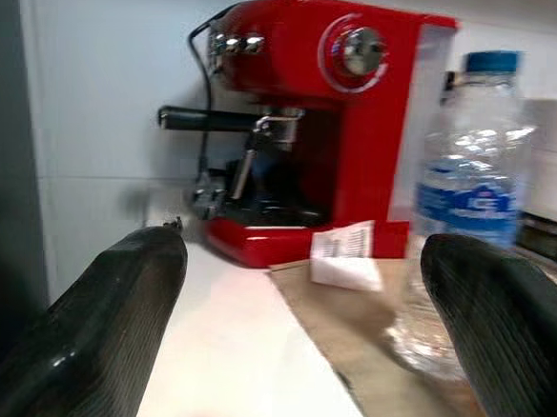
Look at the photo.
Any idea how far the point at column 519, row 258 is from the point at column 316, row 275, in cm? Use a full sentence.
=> The distance from the point at column 519, row 258 to the point at column 316, row 275 is 32.2 centimeters.
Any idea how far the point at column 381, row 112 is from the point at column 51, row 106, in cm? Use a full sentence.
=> The distance from the point at column 381, row 112 to the point at column 51, row 106 is 42.9 centimeters.
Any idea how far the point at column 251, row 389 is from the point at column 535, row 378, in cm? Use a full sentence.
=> The distance from the point at column 251, row 389 to the point at column 535, row 378 is 21.0 centimeters.
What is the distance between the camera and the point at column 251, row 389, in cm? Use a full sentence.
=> The camera is separated from the point at column 251, row 389 by 24.4 centimeters.
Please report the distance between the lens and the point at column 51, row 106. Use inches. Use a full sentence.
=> Looking through the camera, the point at column 51, row 106 is about 20.1 inches away.
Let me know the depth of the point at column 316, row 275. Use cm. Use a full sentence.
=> In this image, the depth of the point at column 316, row 275 is roughly 39.1 centimeters.
